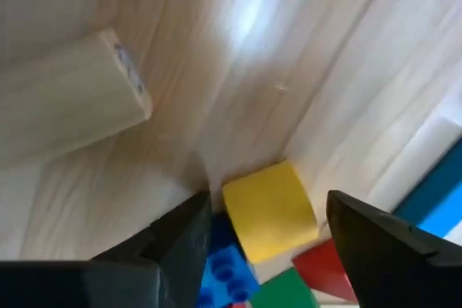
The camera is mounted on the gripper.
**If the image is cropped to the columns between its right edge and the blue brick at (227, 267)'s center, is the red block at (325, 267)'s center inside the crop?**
Yes

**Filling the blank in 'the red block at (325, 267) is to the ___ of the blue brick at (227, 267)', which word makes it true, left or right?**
Right

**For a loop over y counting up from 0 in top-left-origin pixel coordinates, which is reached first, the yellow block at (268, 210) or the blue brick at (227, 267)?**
The yellow block

